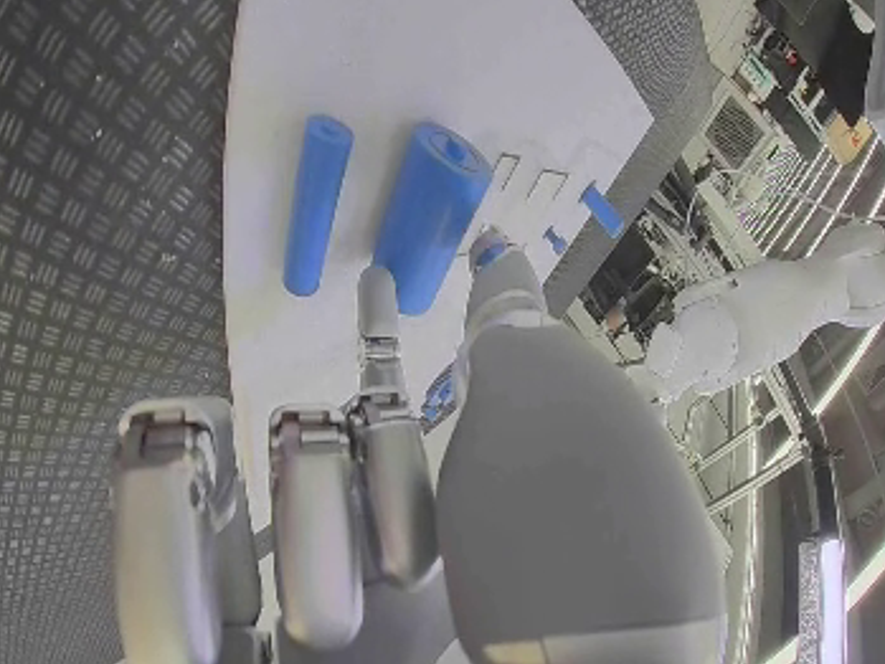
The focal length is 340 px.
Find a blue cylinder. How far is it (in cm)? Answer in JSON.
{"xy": [442, 181], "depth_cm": 11.0}
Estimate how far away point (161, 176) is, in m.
0.068
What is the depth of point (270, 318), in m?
0.134
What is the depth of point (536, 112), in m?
0.161
